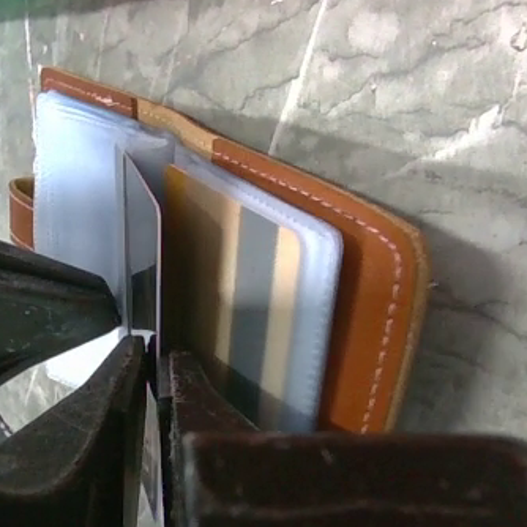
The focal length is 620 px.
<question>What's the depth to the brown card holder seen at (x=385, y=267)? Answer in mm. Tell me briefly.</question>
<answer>Looks like 96 mm.</answer>
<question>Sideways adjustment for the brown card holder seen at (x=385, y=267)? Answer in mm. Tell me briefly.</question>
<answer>I'd say 35 mm right.</answer>
